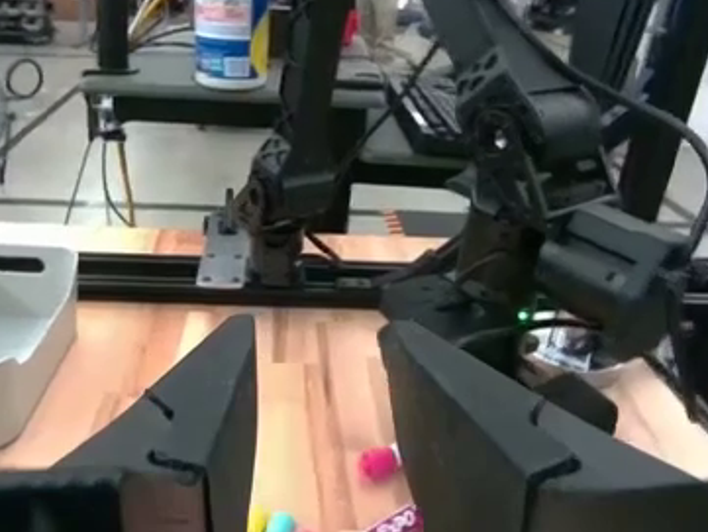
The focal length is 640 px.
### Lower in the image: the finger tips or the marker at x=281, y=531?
the marker at x=281, y=531

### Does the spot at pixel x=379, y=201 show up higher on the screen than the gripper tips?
yes

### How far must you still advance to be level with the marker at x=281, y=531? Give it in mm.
around 218 millimeters

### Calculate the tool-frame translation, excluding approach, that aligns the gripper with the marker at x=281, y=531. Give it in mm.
left by 5 millimeters, then down by 259 millimeters

